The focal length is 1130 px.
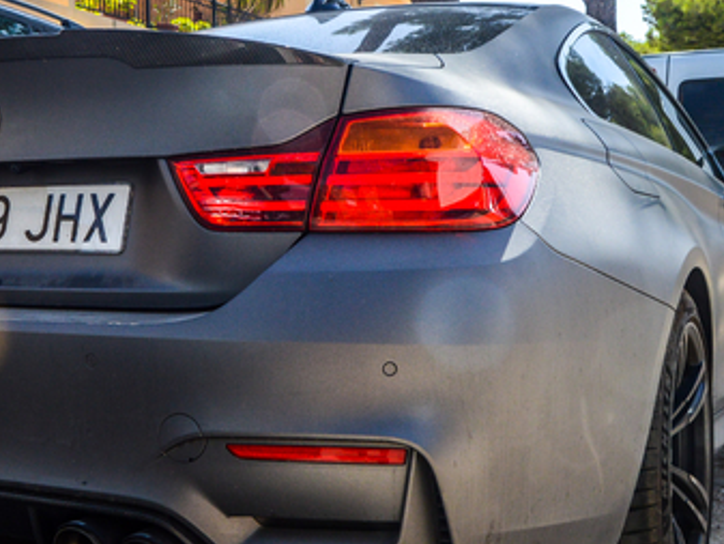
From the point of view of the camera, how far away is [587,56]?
2.88 meters

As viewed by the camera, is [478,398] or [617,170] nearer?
[478,398]

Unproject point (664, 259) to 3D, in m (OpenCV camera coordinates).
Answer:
(0.64, -0.03, 2.46)

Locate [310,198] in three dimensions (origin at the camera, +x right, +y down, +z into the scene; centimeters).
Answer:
(-9, -12, 186)

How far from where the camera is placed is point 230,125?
6.19 ft

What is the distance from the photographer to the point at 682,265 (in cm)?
257

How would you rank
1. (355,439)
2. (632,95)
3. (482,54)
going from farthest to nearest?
(632,95), (482,54), (355,439)

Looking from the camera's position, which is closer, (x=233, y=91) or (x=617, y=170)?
(x=233, y=91)

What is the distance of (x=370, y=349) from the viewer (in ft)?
5.77

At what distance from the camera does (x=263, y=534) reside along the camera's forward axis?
183cm

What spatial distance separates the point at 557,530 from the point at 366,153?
732 mm

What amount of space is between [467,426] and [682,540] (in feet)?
3.33

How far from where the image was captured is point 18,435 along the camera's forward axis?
6.29ft

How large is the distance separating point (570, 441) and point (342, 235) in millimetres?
543

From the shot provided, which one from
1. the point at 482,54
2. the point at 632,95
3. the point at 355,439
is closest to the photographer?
the point at 355,439

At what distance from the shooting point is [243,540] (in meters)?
1.82

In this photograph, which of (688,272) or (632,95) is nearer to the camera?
(688,272)

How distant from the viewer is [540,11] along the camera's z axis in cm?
275

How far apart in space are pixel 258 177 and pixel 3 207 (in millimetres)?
533

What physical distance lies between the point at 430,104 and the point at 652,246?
0.73 m

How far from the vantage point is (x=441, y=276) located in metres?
1.80

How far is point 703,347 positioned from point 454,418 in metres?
1.26

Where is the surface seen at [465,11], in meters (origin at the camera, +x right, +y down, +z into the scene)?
(0.25, -0.63, 2.77)
